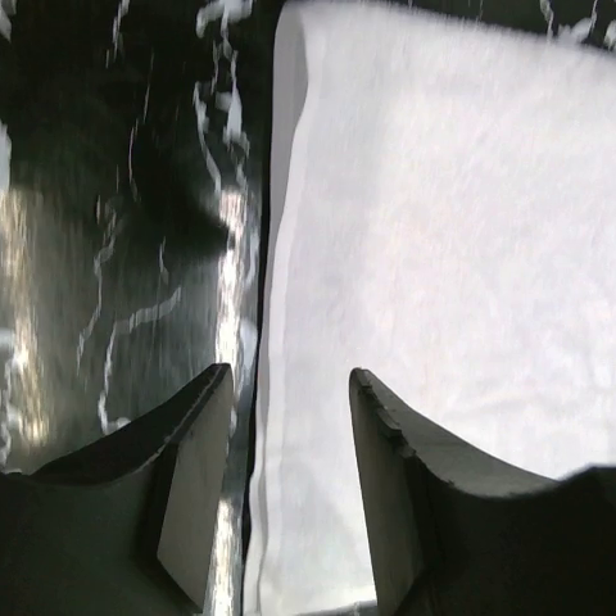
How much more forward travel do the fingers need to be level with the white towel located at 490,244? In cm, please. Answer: 11cm in the pointing direction.
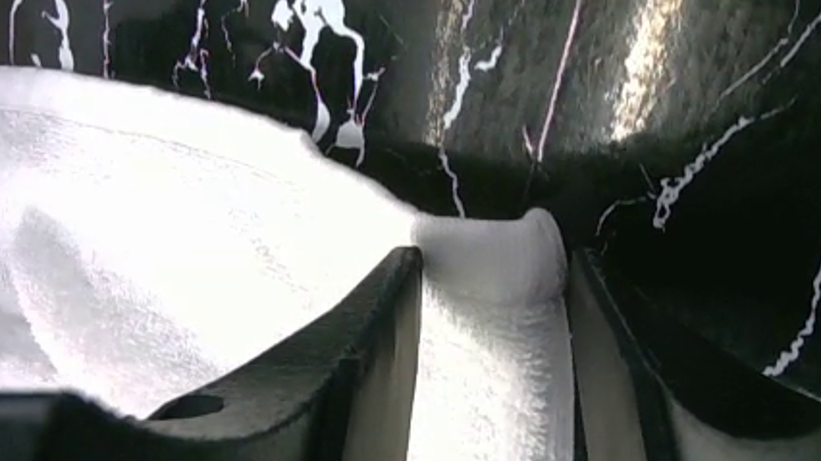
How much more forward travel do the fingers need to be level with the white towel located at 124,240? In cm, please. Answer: 5cm in the pointing direction.
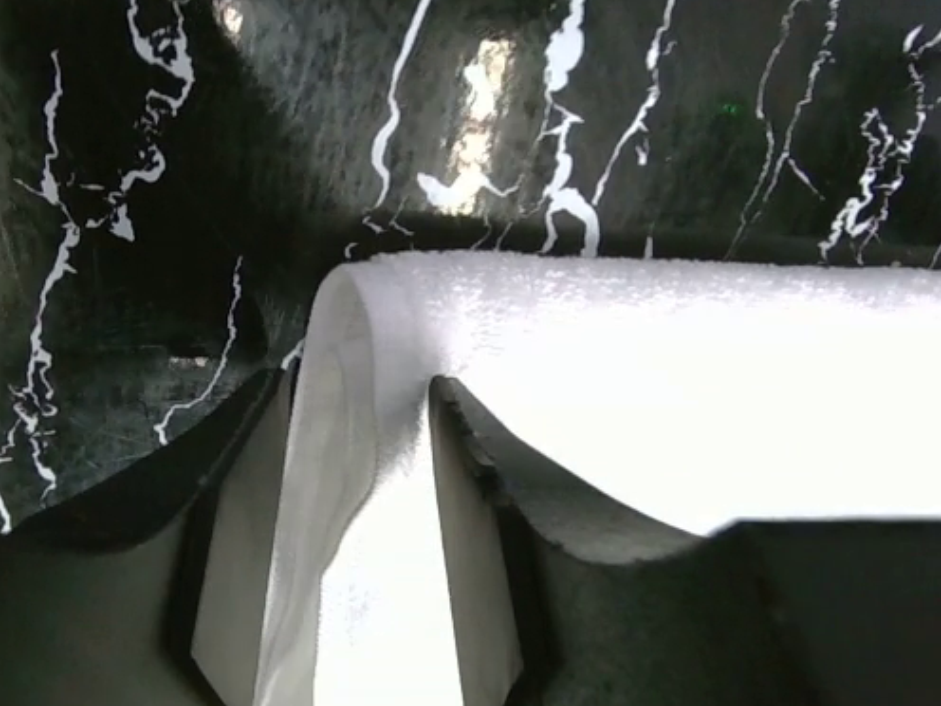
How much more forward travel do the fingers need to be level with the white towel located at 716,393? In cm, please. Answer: 3cm in the pointing direction.
